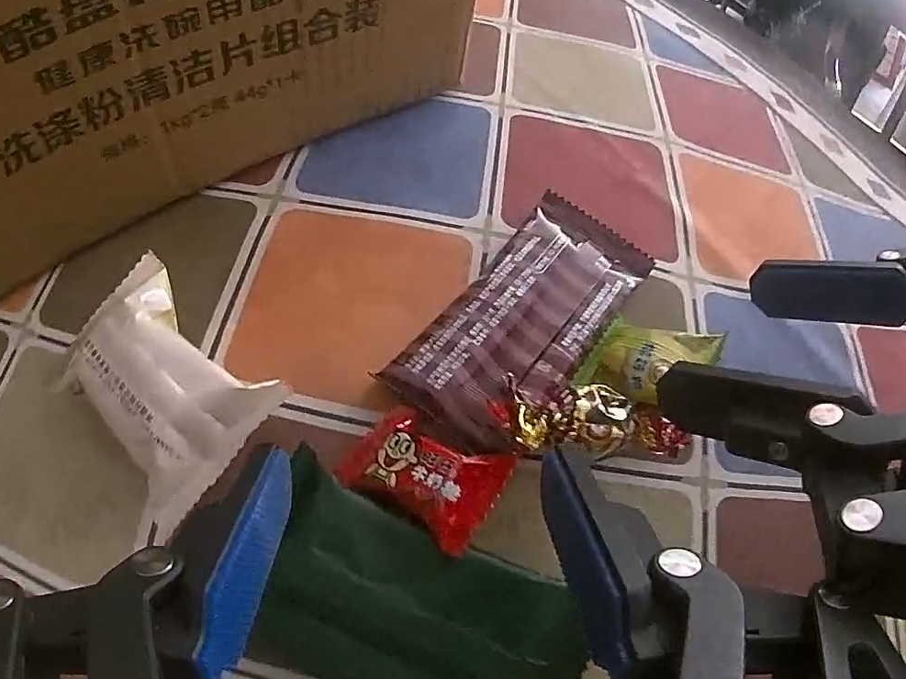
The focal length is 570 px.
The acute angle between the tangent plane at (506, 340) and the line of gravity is 86°.
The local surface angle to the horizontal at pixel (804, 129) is 0°.
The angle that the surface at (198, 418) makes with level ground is 28°.
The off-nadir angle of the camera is 29°.
